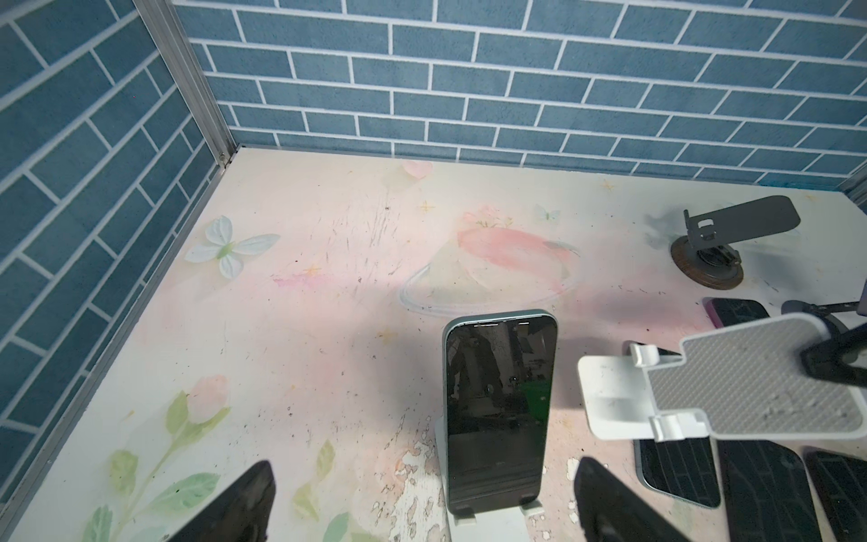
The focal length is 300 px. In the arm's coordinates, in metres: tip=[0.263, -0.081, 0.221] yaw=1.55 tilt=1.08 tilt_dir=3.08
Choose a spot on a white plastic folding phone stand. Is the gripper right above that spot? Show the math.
White plastic folding phone stand: at (736, 390)
Going straight down, the gripper lands at: (398, 507)
Error right in the picture: about 0.215 m
Error up in the picture: about 0.053 m
Picture right, in the arm's axes = (cos(yaw), sin(yaw)) = (cos(1.55), sin(1.55)) = (0.021, 1.000)
Picture up, in the arm's axes = (-sin(yaw), cos(yaw)) = (-1.000, 0.021)
Move = error right * picture right + error up * picture up = 0.215 * (0.021, 1.000) + 0.053 * (-1.000, 0.021) = (-0.048, 0.216) m
Target = tip + move = (0.263, -0.081) + (-0.048, 0.216) = (0.215, 0.135) m
Distance to move = sqrt((-0.048)^2 + 0.216^2) = 0.221 m
Lined up (within 0.02 m)? 0.221 >= 0.02, so no
